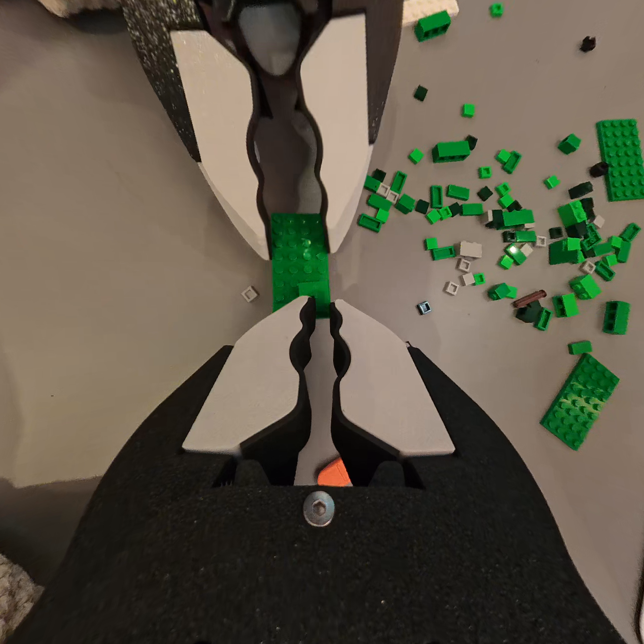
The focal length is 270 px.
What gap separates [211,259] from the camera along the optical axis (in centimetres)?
17.8

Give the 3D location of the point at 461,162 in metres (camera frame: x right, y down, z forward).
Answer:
(0.104, -0.119, 0.202)

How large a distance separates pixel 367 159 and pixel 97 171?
174mm

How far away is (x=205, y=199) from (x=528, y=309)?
236 mm

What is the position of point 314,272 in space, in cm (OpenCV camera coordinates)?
(-0.4, -2.8, 15.2)

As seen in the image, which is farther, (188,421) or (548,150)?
(548,150)

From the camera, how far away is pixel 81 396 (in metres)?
0.165

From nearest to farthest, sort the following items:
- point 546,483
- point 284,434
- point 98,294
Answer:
point 284,434 → point 98,294 → point 546,483

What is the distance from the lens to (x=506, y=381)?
197mm

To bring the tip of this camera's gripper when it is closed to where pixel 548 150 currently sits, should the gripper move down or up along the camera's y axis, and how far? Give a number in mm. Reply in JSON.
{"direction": "up", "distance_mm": 123}

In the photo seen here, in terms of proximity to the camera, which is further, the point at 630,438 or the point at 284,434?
the point at 630,438

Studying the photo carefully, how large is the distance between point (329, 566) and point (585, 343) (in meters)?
0.252

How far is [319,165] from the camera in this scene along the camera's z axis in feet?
0.416

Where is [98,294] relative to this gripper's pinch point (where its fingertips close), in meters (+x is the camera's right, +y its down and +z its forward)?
(-0.140, -0.008, 0.026)

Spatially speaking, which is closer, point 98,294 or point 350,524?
point 350,524

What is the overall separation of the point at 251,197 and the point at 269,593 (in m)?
0.136

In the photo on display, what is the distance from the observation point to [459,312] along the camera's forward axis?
0.196m

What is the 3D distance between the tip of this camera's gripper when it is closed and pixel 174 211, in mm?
121

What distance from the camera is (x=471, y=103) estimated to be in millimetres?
205

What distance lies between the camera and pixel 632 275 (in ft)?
0.696

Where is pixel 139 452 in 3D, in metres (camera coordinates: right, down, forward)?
(-0.042, 0.030, 0.062)

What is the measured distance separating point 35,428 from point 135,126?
19.8cm

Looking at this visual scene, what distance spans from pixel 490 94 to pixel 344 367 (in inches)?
9.94

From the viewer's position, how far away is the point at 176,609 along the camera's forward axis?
0.039m

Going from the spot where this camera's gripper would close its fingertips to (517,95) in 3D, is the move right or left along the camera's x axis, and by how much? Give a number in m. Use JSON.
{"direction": "right", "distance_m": 0.152}

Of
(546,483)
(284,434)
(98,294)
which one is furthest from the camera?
(546,483)

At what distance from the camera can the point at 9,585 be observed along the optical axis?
13.7 centimetres
